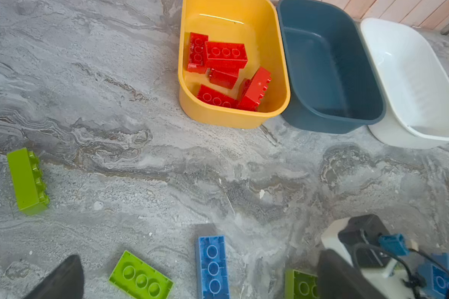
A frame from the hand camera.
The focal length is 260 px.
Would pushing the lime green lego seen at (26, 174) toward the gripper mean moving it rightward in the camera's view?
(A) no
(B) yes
B
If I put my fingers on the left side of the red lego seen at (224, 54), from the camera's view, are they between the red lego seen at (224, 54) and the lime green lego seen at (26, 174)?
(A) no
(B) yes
B
